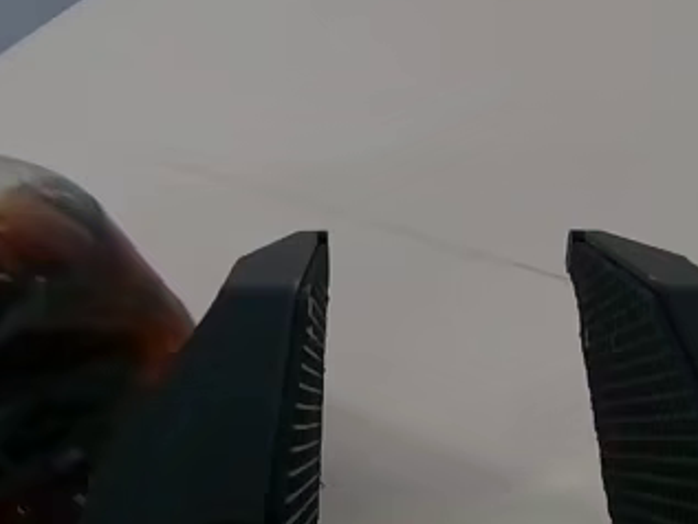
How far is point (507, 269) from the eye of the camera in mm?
318

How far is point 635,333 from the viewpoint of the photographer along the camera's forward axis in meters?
0.080

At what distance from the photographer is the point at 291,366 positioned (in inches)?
2.79

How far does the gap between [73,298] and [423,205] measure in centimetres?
18.6

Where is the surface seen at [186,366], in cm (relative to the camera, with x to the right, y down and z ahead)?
(-1.3, 0.8, 7.0)

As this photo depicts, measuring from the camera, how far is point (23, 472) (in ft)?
0.666

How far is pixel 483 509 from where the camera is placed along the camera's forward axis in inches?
10.00

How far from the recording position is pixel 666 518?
74 mm

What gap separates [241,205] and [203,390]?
1.108 feet

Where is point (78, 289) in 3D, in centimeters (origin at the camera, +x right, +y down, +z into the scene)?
(-6.2, 0.6, 20.3)

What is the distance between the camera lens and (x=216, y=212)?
1.327 ft

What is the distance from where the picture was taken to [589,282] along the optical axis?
0.096 m

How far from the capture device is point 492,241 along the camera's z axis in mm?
333

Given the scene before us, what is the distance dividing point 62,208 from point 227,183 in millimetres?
217

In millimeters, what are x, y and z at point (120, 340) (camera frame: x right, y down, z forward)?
(-55, 18, 212)
